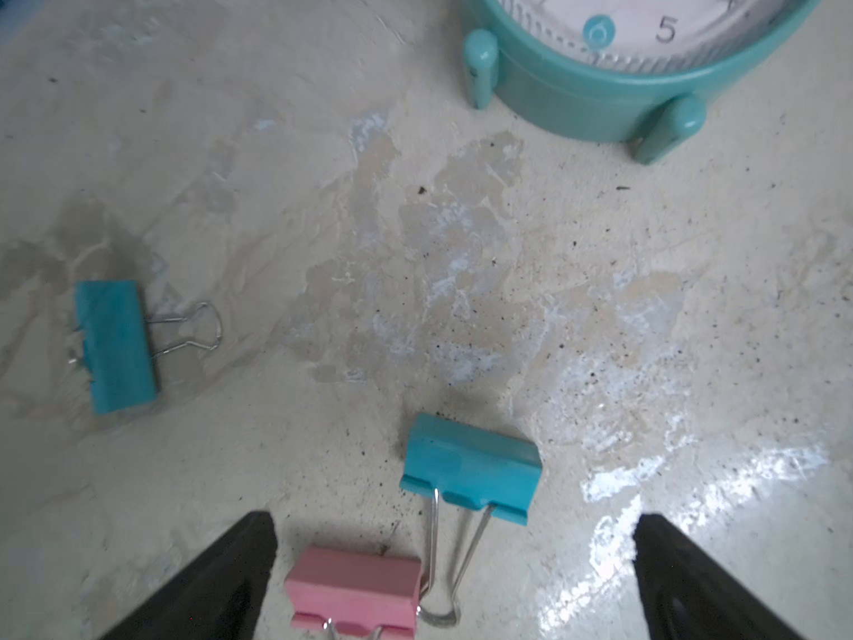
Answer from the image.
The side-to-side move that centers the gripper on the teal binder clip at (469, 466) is 0.4 centimeters right.
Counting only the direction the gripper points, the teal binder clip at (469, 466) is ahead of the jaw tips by 3.9 centimeters.
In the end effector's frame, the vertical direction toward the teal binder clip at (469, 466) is down.
